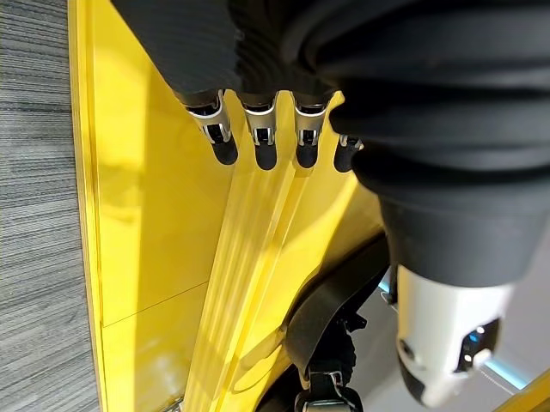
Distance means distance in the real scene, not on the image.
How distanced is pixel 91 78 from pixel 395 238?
0.43 m

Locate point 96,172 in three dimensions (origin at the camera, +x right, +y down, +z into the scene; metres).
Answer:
(-0.275, -0.074, 0.403)

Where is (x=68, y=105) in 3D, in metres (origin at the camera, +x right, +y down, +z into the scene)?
(-0.381, -0.208, 0.481)

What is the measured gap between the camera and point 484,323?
6.8cm

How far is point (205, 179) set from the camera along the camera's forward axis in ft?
1.86

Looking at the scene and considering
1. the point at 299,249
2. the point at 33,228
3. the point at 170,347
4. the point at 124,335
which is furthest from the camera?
the point at 170,347

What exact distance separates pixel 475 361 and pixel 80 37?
17.97 inches

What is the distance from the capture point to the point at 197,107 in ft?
0.36

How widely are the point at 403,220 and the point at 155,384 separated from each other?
94.1 centimetres

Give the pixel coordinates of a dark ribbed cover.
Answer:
(430,128)

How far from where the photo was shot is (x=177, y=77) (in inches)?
3.16

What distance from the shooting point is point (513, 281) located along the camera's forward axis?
60 millimetres

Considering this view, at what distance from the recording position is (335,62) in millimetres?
53

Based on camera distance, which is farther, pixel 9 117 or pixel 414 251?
pixel 9 117

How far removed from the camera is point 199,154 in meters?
0.53

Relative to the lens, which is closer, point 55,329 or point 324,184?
point 324,184

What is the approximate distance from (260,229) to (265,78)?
0.360ft

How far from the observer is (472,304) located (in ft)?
0.21
